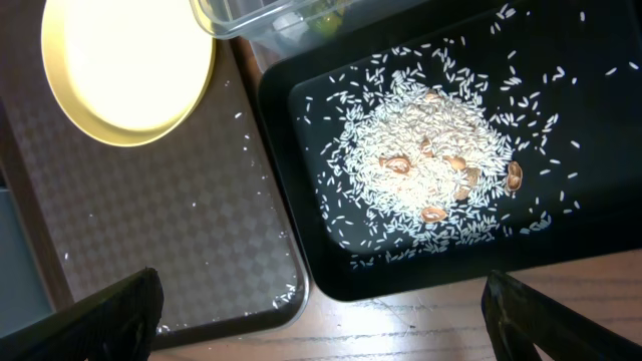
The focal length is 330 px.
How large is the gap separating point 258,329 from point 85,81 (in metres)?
0.296

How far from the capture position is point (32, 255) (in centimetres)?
35.8

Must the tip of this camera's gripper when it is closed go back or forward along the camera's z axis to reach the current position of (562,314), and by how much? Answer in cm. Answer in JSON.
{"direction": "back", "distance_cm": 2.7}

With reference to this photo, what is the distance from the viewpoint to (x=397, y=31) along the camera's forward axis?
23.9 centimetres

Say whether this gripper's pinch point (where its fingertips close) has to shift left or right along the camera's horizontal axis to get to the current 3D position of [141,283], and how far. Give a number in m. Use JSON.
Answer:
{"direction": "left", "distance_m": 0.047}

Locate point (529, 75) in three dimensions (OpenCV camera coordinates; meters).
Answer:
(0.151, -0.074, 0.230)

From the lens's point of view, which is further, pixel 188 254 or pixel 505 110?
pixel 188 254

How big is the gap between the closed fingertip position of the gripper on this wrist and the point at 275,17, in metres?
0.159

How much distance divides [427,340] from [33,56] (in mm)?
477

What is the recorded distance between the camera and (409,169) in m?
0.257

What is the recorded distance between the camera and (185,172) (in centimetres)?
31.0

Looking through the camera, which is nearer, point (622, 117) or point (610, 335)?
point (610, 335)

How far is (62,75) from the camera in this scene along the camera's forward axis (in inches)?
12.47

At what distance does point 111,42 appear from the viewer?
0.311 m

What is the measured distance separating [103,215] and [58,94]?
126mm

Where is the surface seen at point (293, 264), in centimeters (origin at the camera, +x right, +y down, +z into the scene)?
(-2.2, 7.7, 29.3)

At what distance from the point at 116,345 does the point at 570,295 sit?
11.61 inches

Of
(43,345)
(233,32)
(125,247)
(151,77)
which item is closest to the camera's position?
(43,345)

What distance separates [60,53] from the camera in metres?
0.314

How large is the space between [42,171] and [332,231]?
328mm

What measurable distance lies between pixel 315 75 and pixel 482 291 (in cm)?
22.0

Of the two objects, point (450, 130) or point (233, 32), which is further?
point (450, 130)

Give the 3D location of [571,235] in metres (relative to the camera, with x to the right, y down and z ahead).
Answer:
(0.181, 0.040, 0.230)

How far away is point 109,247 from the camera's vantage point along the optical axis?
1.126 feet

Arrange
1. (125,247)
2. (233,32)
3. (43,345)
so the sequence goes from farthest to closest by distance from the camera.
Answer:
(125,247) > (233,32) > (43,345)

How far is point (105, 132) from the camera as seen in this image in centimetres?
31.2

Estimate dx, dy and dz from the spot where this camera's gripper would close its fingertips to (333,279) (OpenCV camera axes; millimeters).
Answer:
(13, 48, 173)
